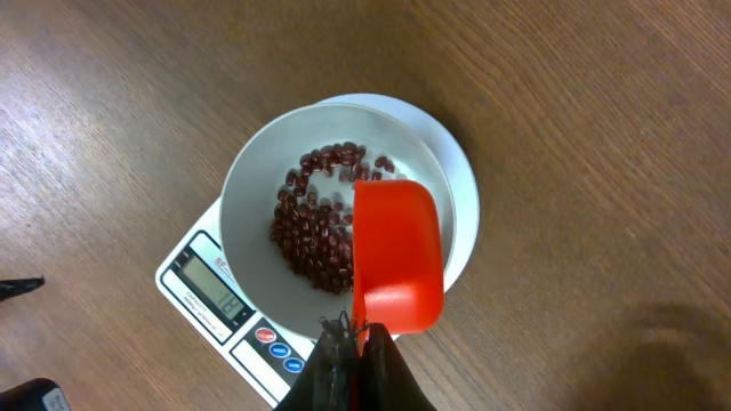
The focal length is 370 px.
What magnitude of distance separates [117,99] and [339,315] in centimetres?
24.1

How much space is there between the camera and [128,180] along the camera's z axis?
11.22 inches

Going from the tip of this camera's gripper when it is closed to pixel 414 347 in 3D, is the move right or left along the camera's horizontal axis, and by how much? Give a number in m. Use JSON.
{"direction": "right", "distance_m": 0.038}

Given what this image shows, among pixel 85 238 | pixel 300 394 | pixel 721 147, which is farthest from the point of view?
pixel 85 238

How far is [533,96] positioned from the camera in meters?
0.256

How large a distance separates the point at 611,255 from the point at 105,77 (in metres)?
0.396

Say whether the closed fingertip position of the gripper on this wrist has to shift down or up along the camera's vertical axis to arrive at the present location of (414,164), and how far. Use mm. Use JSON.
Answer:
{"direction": "up", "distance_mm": 57}

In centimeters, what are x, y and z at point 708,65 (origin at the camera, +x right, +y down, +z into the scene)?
(23.3, -9.4, 24.8)

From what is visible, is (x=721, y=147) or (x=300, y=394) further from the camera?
(x=721, y=147)

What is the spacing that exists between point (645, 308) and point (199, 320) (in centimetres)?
31.5

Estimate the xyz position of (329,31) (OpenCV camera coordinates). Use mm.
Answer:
(-24, -125, 267)

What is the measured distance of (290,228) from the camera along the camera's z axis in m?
0.228

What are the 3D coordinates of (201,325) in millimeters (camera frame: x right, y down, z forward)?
(-117, 88, 268)

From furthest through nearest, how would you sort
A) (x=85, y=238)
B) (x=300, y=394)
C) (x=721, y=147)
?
(x=85, y=238) > (x=721, y=147) > (x=300, y=394)

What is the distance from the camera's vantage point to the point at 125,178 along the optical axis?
0.936 feet

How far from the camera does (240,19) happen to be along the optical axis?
0.273 metres

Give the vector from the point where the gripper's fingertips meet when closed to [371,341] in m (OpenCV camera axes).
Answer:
(0.002, -0.006, -0.017)

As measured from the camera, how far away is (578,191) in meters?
0.256

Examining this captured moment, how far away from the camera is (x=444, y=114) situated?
26.2 centimetres

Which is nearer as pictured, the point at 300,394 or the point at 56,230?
the point at 300,394

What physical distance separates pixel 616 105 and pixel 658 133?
0.111 ft

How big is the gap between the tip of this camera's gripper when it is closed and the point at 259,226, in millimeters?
137

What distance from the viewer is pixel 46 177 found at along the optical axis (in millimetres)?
292

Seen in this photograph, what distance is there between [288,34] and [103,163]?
6.89 inches

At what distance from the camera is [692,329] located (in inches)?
9.94

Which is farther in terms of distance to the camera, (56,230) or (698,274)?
(56,230)

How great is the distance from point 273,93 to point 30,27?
20.4cm
